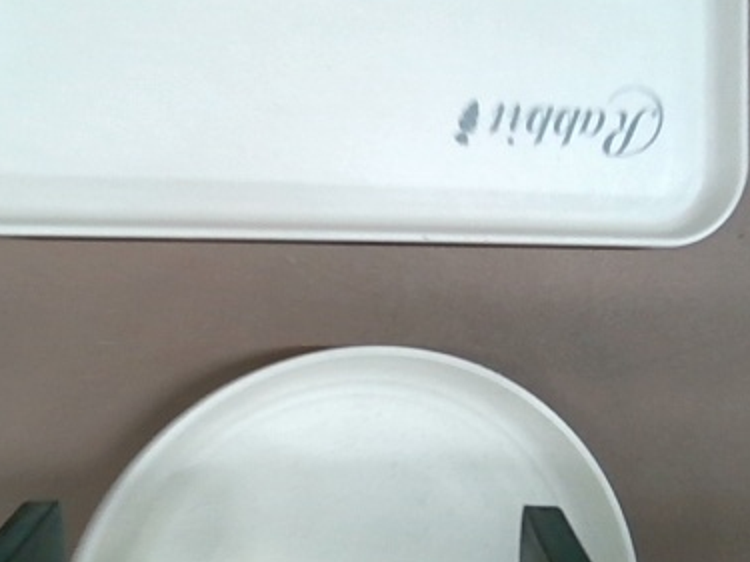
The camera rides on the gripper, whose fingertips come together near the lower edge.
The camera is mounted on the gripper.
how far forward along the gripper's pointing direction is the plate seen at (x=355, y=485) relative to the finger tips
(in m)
0.108

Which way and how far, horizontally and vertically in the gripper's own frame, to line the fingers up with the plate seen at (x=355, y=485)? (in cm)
right 1.5 / down 2.8

